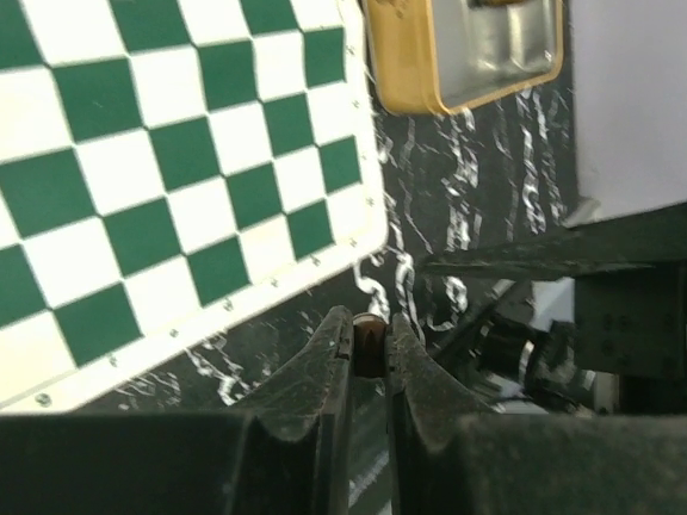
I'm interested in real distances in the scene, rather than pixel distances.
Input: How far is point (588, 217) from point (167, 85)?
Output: 592 mm
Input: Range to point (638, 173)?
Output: 626 mm
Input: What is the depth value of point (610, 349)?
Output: 193 mm
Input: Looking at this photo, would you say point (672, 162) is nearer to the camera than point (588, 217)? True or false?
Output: True
